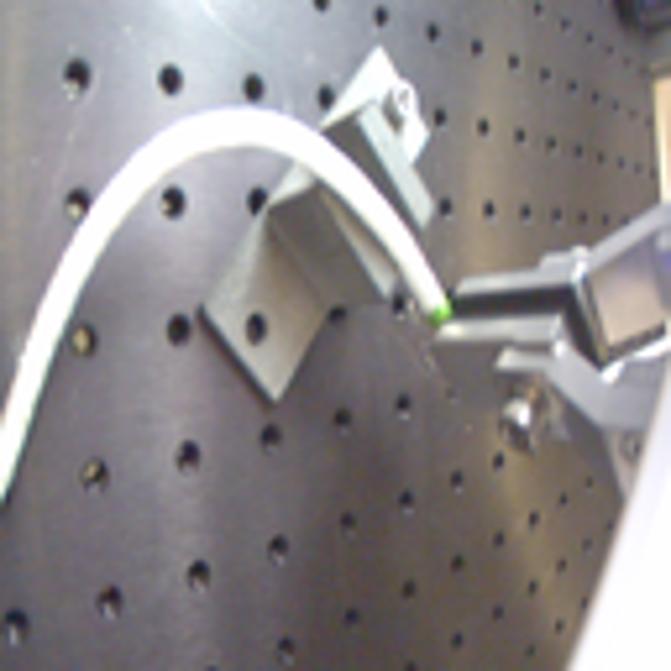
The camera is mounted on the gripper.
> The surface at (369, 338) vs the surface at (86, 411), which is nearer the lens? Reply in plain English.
It looks like the surface at (86, 411) is nearer.
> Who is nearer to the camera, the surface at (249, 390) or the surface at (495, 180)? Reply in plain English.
the surface at (249, 390)
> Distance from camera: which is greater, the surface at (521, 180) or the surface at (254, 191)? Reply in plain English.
The farther one is the surface at (521, 180).
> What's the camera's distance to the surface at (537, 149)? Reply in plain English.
Looks like 23.3 centimeters.
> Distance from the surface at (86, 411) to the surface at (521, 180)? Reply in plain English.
Around 18.4 centimeters, point to point.
